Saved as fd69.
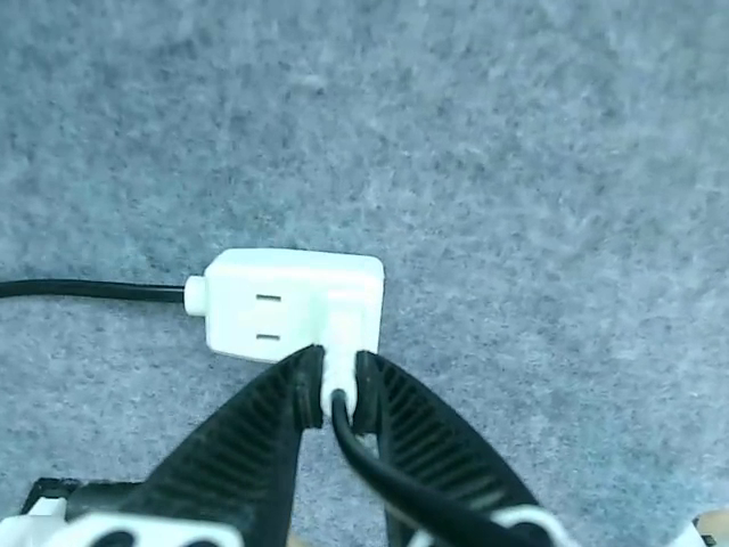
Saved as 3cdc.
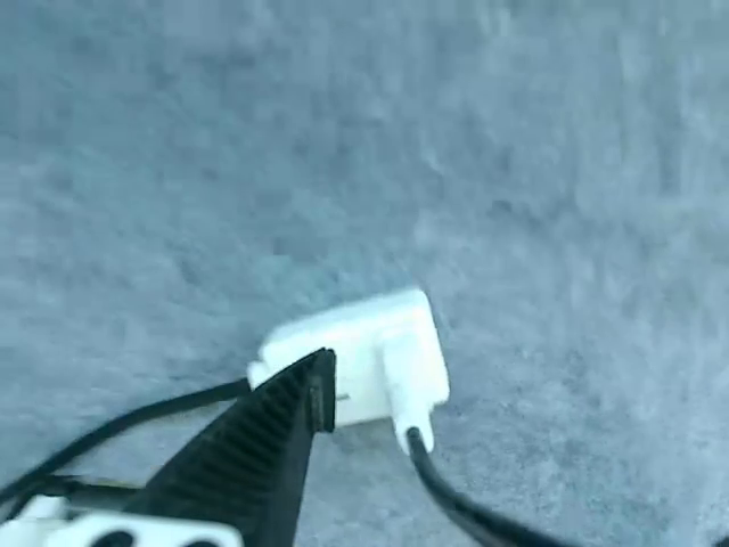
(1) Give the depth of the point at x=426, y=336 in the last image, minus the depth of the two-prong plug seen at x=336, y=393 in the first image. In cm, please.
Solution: 2.2 centimeters
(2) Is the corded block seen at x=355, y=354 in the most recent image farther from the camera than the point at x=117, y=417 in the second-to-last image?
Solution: No
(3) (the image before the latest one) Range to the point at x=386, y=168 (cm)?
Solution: 13.9 centimeters
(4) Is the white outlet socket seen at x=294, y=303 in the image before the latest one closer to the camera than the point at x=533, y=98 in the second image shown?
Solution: No
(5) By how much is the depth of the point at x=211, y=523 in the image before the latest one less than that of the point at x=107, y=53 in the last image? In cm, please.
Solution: 4.1 centimeters
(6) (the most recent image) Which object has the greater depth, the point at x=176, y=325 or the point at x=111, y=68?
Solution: The point at x=176, y=325
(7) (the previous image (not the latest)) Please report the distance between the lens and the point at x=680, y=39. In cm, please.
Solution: 12.1 centimeters
